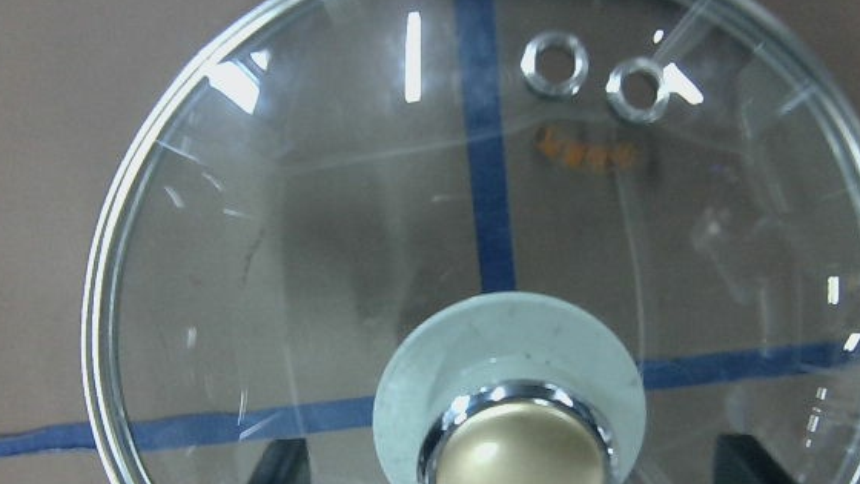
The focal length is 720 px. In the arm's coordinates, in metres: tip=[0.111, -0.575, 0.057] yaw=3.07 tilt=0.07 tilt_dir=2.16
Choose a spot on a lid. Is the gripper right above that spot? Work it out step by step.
Lid: pixel (458, 117)
Going straight down, the gripper lands at: (511, 459)
Offset right in the image ≈ -0.009 m
Offset up in the image ≈ 0.073 m
Image right, in the arm's axes = (cos(yaw), sin(yaw)) = (cos(3.07), sin(3.07)) = (-0.997, 0.072)
Image up, in the arm's axes = (-sin(yaw), cos(yaw)) = (-0.072, -0.997)
Move = offset right × image right + offset up × image up = -0.009 × (-0.997, 0.072) + 0.073 × (-0.072, -0.997) = (0.004, -0.073) m
Goal = tip + move = (0.111, -0.575) + (0.004, -0.073) = (0.115, -0.648) m
Length of the move = √(0.004² + (-0.073)²) = 0.073 m
Lined up (within 0.02 m)? 0.073 ≥ 0.02, so no
